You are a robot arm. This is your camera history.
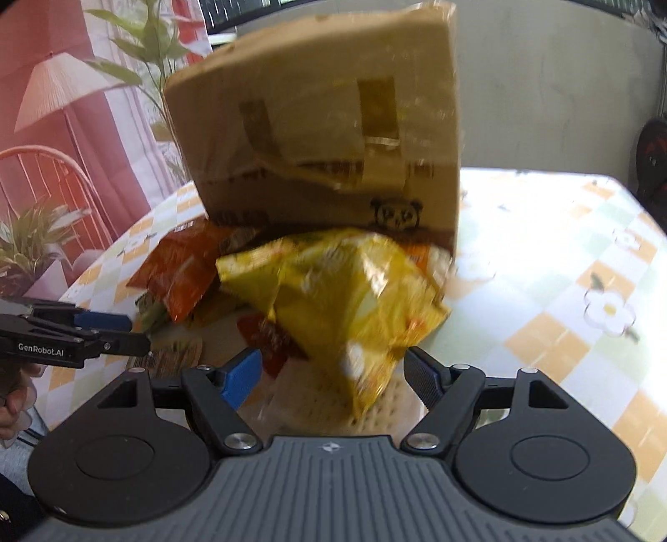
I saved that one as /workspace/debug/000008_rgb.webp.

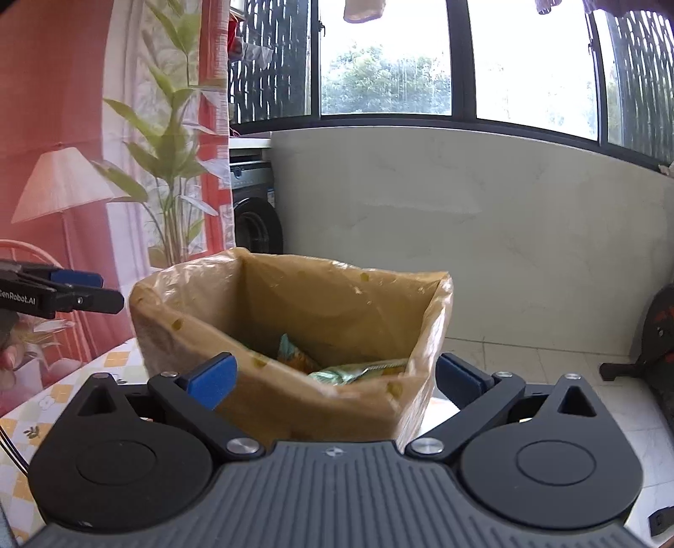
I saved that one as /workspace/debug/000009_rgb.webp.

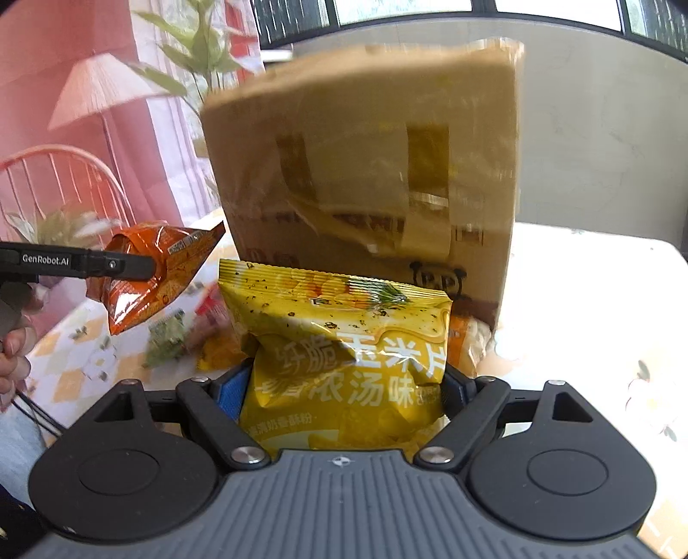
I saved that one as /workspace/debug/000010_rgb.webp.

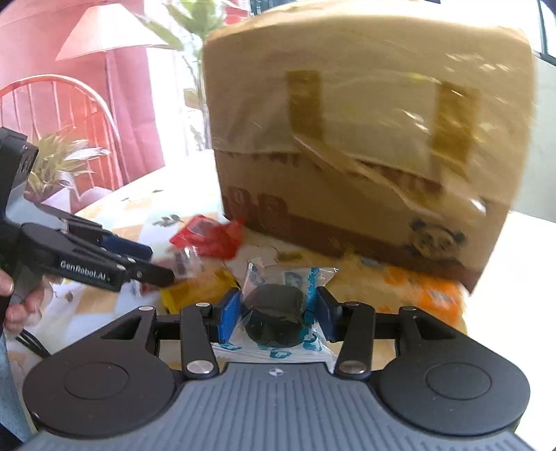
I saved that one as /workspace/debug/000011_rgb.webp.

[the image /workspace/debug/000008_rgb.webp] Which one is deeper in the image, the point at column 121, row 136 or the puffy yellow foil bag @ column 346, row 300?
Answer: That would be the point at column 121, row 136.
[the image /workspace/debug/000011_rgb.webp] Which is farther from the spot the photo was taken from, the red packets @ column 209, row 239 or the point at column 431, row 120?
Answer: The red packets @ column 209, row 239 is further.
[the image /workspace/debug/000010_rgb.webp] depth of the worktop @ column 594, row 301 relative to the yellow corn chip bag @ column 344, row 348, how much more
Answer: It's 15.4 cm farther away.
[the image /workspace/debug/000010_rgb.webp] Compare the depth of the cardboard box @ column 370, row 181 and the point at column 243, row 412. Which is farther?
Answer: I'd go with the cardboard box @ column 370, row 181.
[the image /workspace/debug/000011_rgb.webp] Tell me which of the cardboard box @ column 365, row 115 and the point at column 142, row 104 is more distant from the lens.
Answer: The point at column 142, row 104 is the more distant one.
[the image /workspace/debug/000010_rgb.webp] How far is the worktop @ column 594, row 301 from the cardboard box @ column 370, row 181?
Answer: About 25.8 cm apart.
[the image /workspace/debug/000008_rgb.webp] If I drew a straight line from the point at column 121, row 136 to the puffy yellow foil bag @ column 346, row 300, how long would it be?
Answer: 65.8 cm
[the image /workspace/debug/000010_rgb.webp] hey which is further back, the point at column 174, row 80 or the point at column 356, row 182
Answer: The point at column 174, row 80 is the farther one.
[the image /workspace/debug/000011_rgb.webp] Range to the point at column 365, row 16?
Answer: Close to 11.6 cm.
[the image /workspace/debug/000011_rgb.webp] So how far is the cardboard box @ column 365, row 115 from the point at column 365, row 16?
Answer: Estimated: 7.2 cm.
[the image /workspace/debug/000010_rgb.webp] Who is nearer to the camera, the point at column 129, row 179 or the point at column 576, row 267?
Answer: Going with the point at column 576, row 267.
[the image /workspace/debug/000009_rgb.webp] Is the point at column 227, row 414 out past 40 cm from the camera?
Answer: nope
